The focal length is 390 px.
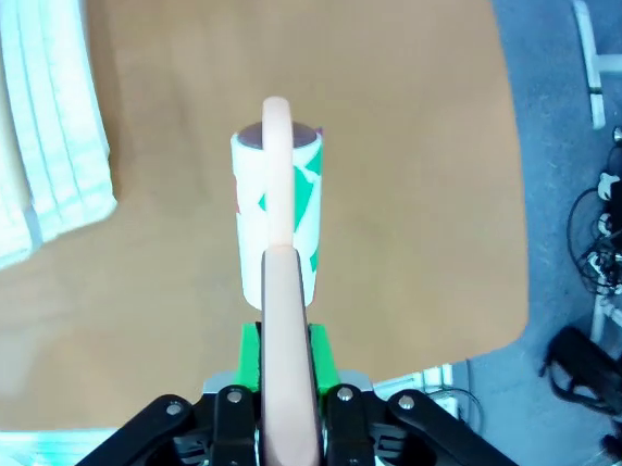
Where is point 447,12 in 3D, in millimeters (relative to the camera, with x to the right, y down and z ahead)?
(127, -204, 309)

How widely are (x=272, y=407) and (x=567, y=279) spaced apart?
153.0cm

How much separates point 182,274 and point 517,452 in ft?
6.389

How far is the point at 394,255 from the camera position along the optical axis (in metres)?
0.378

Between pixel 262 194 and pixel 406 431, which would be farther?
pixel 262 194

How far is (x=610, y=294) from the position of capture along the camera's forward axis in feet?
4.141

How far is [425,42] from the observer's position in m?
0.318

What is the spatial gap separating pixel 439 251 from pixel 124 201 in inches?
12.36

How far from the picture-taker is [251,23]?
30.6 centimetres

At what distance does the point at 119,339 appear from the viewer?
0.396 metres

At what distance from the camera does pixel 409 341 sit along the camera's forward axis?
1.342 feet

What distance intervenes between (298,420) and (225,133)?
0.285 meters

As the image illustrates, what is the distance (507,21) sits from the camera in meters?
0.995

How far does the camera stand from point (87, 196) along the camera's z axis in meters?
0.331

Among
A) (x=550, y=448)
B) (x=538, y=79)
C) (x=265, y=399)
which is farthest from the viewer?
(x=550, y=448)

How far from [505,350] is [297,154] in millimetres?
1483

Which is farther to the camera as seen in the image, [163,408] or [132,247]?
[132,247]

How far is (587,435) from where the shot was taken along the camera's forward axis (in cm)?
157.3

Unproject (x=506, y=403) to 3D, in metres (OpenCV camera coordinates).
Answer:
(0.842, 0.721, 1.427)

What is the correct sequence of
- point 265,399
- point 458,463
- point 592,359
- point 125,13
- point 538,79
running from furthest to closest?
1. point 592,359
2. point 538,79
3. point 125,13
4. point 265,399
5. point 458,463

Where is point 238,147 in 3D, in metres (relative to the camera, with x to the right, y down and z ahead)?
(-0.031, -0.037, 0.166)

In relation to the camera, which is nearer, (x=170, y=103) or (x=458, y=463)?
(x=458, y=463)

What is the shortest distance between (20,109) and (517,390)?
178.8 cm
